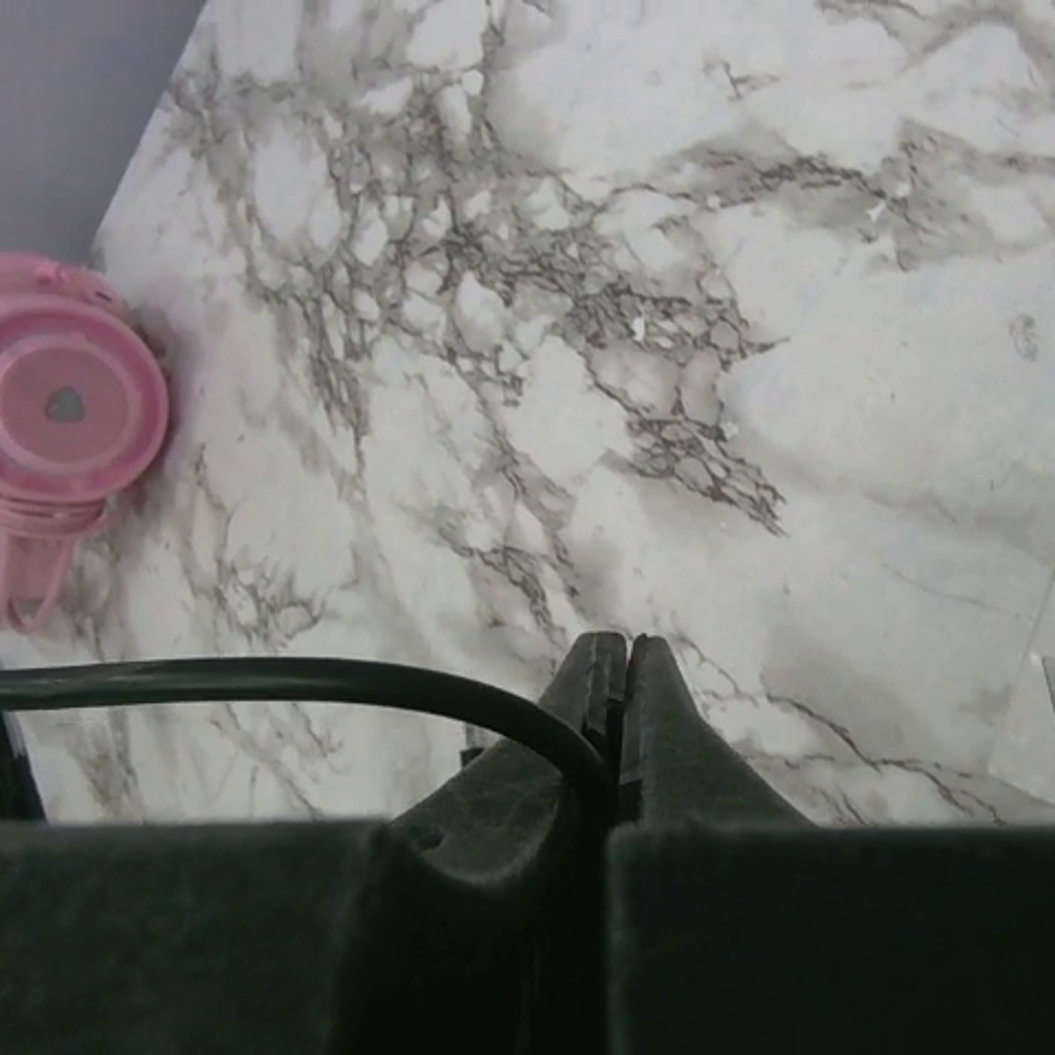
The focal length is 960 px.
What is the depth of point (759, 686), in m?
0.27
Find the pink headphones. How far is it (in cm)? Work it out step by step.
Pixel: (40, 374)
Endpoints: (6, 253), (74, 551)
Span in the image = sqrt((74 - 6)^2 + (551 - 253)^2) = 306 px
Actual span ≈ 15.3 cm
Distance = focal length * actual span / span in the image = 960 * 15.3 / 306 = 48.0 cm
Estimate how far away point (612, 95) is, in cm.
35.0
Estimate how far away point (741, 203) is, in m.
0.30
